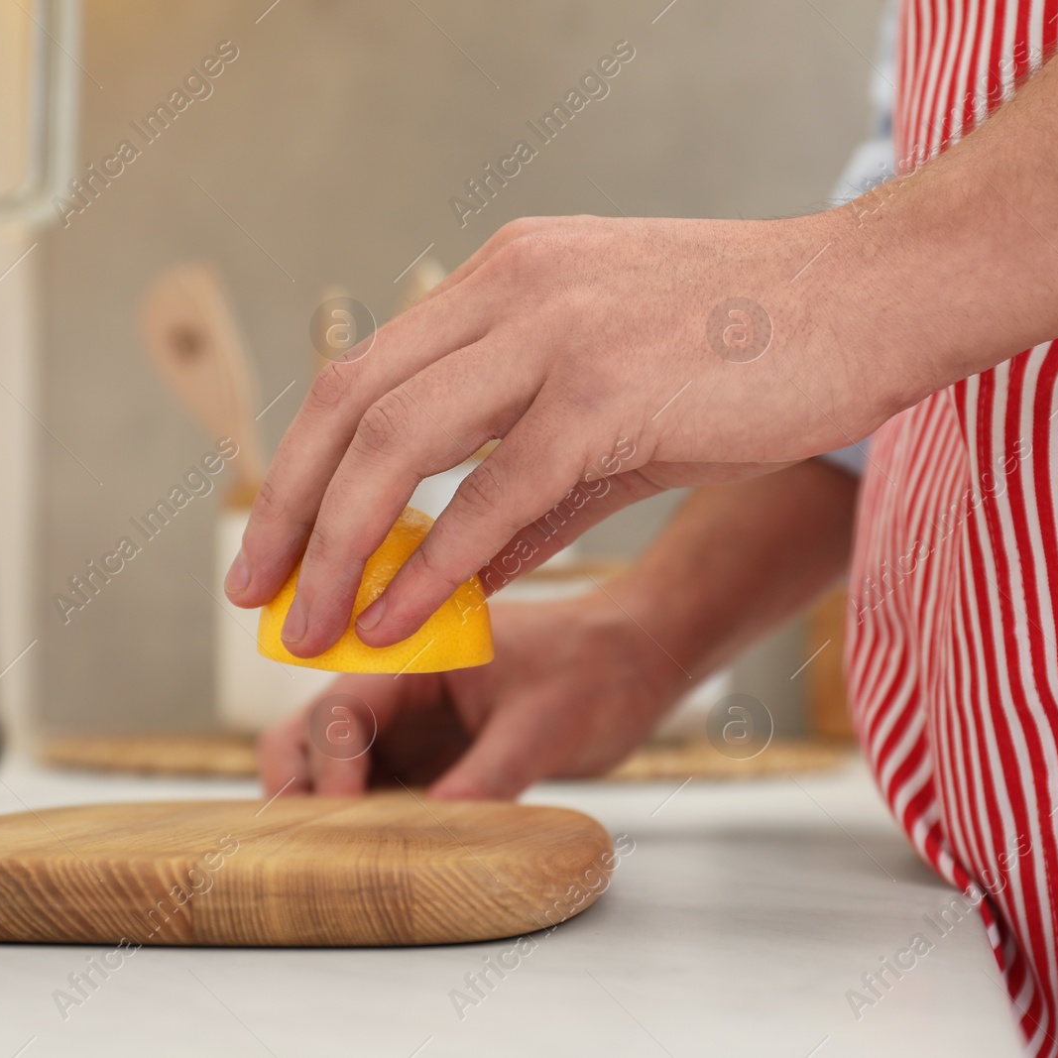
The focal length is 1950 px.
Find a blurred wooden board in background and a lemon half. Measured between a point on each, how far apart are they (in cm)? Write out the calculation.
Blurred wooden board in background: at (245, 759), depth ≈ 85.9 cm
Lemon half: at (411, 653), depth ≈ 53.3 cm
Offset in the image plane ≈ 11.6 cm
Depth offset = 85.9 - 53.3 = 32.6 cm
Total distance = √(offset in the image plane² + depth offset²) = √(11.6² + 32.6²) = 34.6 cm
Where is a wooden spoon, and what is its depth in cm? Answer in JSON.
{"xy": [205, 360], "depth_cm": 103.8}
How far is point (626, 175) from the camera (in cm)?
123.1
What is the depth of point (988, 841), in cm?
56.4
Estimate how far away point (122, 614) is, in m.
1.226
